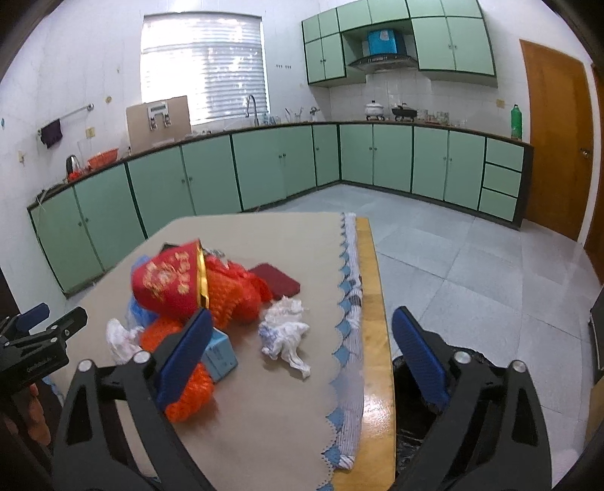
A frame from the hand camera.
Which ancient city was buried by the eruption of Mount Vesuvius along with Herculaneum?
Pompeii
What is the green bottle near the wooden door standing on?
The green bottle is standing on the kitchen countertop.
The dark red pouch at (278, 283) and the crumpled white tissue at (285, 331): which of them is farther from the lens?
dark red pouch
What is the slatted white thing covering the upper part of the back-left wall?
It is a window with blinds.
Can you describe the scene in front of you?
I see a kitchen with a long curved run of pale green cabinets, a dark-edged countertop and a grey tiled floor. In front of me is a table with a beige cover, holding a pile of red, orange, blue and white items. My black and blue gripper parts are visible along the bottom of the view.
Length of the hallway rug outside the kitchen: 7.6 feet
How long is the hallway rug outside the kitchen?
The hallway rug is 7.6 feet long.
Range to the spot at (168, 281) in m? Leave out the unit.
0.20
